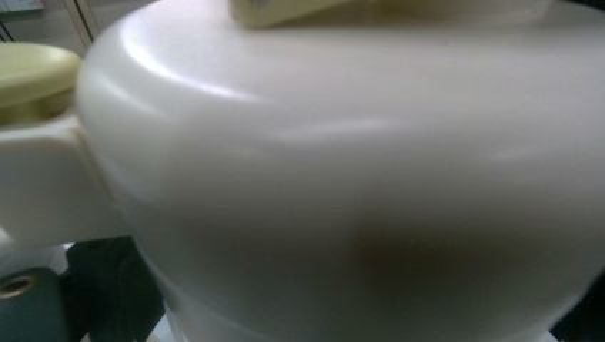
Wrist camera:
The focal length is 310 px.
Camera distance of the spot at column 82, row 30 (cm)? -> 109.5 cm
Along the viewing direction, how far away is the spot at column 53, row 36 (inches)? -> 41.2 in
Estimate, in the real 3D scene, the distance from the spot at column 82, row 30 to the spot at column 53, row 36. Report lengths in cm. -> 8.9 cm
